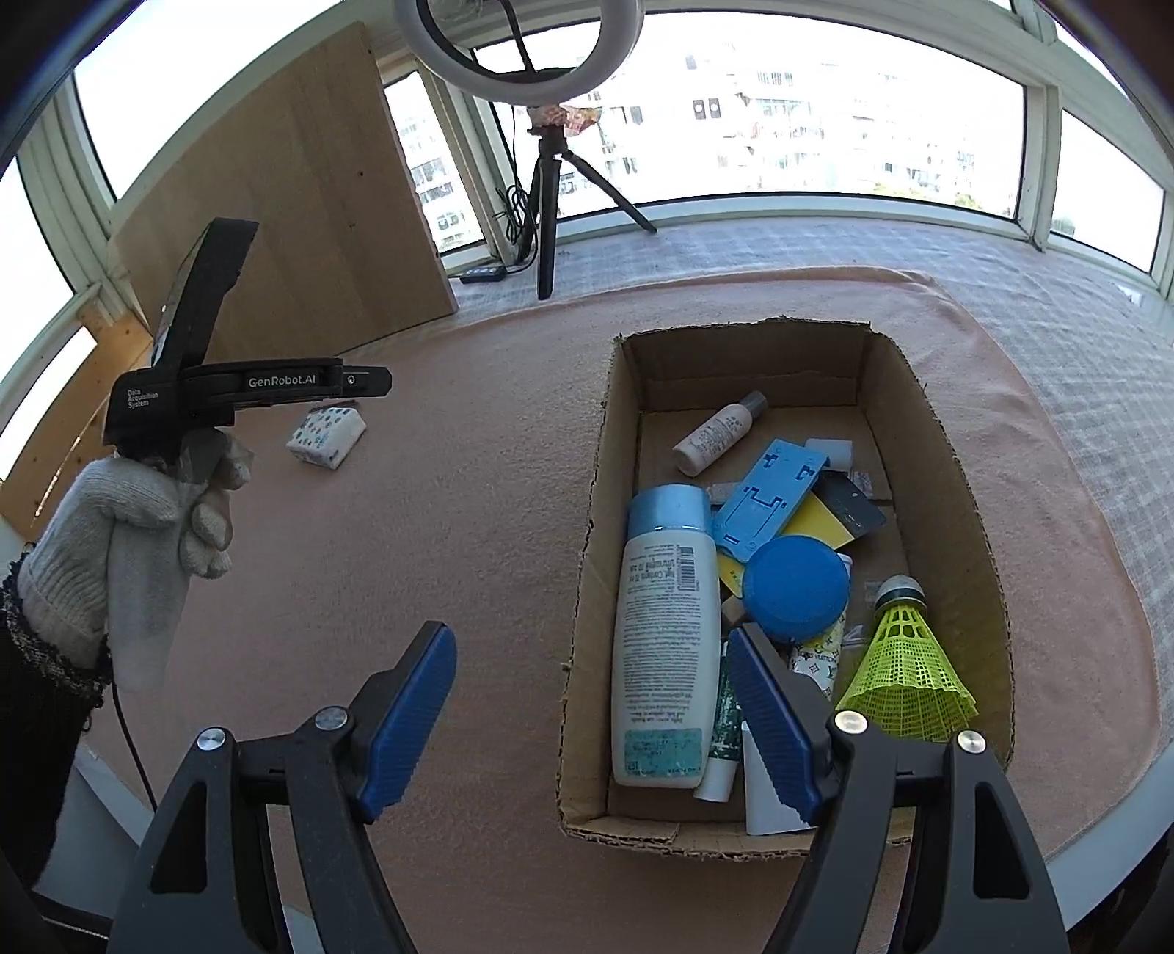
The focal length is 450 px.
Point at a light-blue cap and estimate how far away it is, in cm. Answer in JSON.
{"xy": [670, 505], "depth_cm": 22.0}
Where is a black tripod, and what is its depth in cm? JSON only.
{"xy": [552, 140], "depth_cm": 35.6}
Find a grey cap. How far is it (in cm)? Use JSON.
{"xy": [756, 402], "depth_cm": 25.7}
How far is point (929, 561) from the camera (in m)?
0.177
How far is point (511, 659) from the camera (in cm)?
22.7
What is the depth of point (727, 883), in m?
0.140
